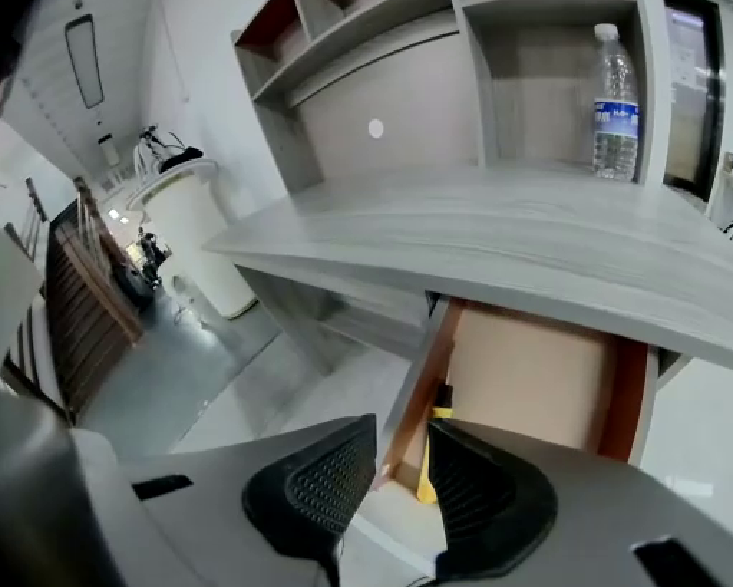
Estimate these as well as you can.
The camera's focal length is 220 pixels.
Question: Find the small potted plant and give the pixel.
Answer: Not visible.

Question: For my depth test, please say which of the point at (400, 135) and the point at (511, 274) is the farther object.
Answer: The point at (400, 135).

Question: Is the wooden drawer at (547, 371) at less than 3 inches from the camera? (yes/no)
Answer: No.

